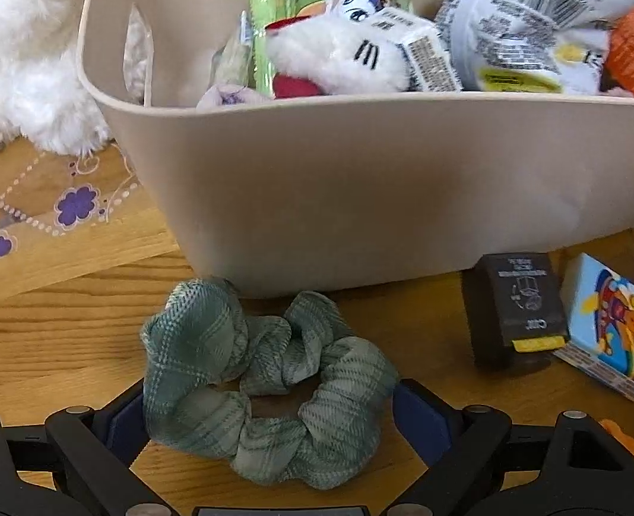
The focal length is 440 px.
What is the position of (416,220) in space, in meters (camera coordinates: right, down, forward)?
(0.032, -0.012, 0.139)

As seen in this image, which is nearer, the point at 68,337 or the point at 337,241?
the point at 337,241

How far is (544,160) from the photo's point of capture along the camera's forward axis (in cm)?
11.5

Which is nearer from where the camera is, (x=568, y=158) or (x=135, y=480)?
(x=135, y=480)

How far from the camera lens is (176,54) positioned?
23.1cm

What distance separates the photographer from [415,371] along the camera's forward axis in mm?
180

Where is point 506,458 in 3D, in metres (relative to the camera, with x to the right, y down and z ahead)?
(0.044, 0.044, 0.086)

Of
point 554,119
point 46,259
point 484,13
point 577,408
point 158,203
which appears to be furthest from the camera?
point 46,259

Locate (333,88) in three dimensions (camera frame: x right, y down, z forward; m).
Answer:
(0.006, -0.057, 0.143)

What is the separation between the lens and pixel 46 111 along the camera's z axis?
0.649ft

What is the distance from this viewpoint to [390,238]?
5.78 inches

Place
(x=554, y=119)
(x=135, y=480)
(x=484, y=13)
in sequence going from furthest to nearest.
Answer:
(x=484, y=13) → (x=554, y=119) → (x=135, y=480)

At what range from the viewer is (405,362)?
18.1cm

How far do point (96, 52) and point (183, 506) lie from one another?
16.5cm

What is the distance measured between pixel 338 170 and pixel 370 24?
0.100m

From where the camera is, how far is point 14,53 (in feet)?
0.581

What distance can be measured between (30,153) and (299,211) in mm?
227

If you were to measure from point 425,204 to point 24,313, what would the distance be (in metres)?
0.195

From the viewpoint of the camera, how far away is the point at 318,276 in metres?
0.169

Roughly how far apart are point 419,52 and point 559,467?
0.496 ft

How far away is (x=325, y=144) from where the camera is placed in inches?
3.84

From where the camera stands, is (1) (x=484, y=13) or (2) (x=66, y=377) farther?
(2) (x=66, y=377)

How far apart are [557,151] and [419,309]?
0.101 metres
